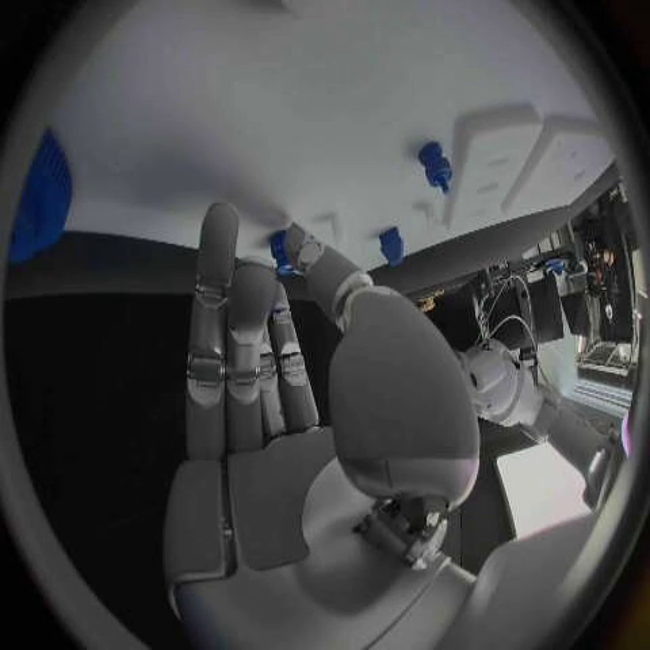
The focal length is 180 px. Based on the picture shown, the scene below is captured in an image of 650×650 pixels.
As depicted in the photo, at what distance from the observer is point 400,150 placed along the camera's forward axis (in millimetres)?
71

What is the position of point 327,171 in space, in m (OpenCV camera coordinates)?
(0.004, -0.062, 0.080)

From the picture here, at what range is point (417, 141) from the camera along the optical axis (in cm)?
6.4

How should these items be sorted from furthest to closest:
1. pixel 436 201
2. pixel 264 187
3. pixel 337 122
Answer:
pixel 436 201 → pixel 264 187 → pixel 337 122

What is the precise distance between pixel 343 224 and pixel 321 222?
0.059 ft

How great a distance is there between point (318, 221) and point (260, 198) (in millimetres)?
46

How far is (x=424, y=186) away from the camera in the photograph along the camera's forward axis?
9.6cm

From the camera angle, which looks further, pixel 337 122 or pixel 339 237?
pixel 339 237

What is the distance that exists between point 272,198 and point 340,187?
3.8 cm

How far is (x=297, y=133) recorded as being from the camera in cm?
5.7

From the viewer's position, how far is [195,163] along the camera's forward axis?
54 mm

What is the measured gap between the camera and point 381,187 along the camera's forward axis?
96 mm

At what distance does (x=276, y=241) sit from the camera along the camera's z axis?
119mm

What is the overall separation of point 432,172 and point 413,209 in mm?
57

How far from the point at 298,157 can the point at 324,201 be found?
35 mm

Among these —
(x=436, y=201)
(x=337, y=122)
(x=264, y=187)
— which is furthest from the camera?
(x=436, y=201)

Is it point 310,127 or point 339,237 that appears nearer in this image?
point 310,127

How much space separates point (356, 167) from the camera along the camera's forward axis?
0.080 metres

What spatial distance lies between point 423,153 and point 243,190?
92 mm

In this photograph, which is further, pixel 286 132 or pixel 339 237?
pixel 339 237

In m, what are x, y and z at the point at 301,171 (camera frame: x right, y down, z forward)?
(-0.009, -0.060, 0.076)

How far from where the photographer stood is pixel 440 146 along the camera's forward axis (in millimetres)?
65

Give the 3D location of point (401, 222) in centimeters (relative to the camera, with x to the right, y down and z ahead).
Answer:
(7.0, -7.1, 14.0)
